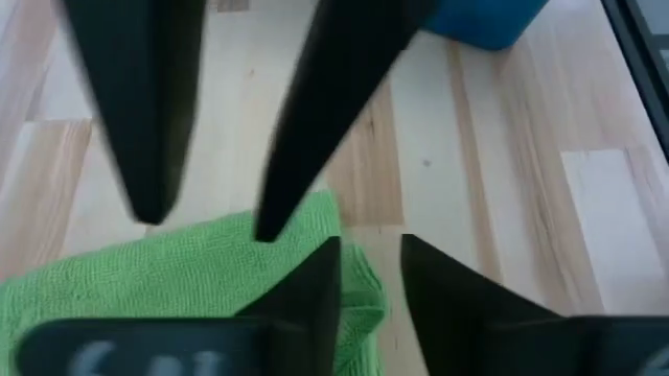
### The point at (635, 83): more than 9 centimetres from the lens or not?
Yep

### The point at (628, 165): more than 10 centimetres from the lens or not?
Yep

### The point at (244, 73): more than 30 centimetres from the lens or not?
Nope

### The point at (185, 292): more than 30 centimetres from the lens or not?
Nope

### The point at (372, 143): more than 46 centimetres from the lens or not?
Nope

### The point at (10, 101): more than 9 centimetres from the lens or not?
Yep

